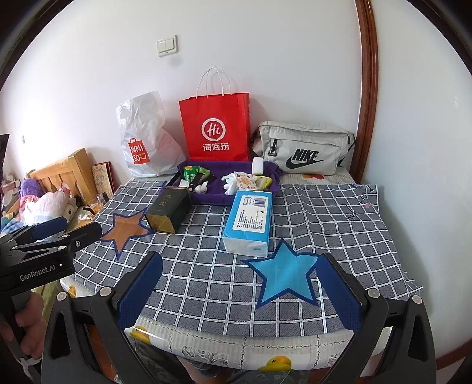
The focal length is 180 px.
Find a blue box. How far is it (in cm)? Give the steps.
Location: (248, 224)
Opposite edges: (227, 221), (270, 225)
Span in the image = √((270 − 227)² + (225 − 221)²) = 43 px
Actual span ≈ 8.9 cm
Distance = focal length × actual span / span in the image = 180 × 8.9 / 43 = 37.3 cm
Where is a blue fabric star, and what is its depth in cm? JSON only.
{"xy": [286, 271], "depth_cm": 33.0}
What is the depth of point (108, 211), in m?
0.498
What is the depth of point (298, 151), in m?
0.583
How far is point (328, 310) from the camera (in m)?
0.254
